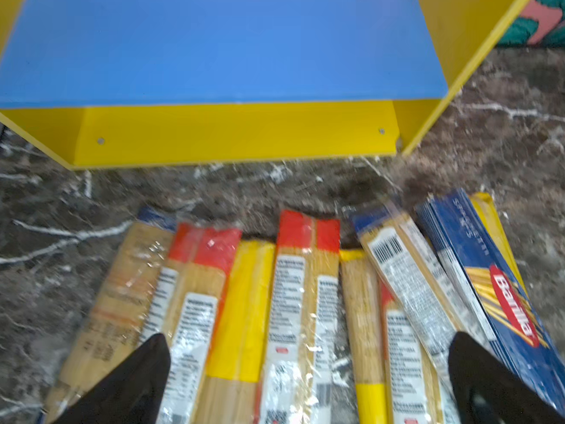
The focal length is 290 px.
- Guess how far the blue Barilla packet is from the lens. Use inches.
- The distance between the camera and the blue Barilla packet comes out to 13.3 inches.
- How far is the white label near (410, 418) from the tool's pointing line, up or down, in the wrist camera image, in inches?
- In the wrist camera image, the vertical offset of the white label near (410, 418) from the gripper's pointing line is 9.4 inches down.
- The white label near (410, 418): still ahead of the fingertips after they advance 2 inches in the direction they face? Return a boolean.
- True
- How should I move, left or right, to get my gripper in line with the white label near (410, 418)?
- To bring the tool in line with the white label near (410, 418), nudge it right.
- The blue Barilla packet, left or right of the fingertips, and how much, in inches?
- Seen from the wrist camera, the blue Barilla packet is offset from the fingertips by 7.7 inches right.
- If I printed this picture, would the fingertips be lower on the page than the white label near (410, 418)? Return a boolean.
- False.
